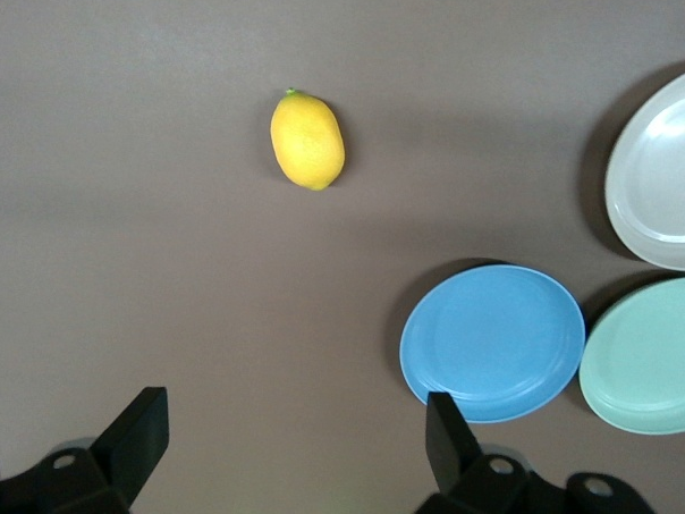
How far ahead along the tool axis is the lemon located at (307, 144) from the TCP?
Approx. 22.8 centimetres.
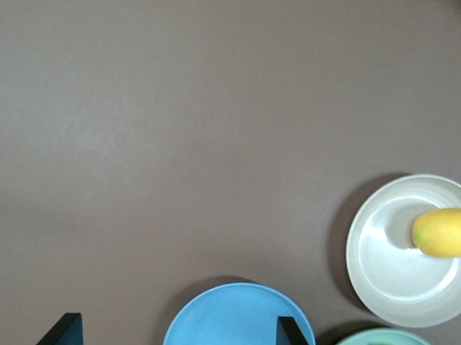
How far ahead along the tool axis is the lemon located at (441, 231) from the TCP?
Approx. 22.9 centimetres.
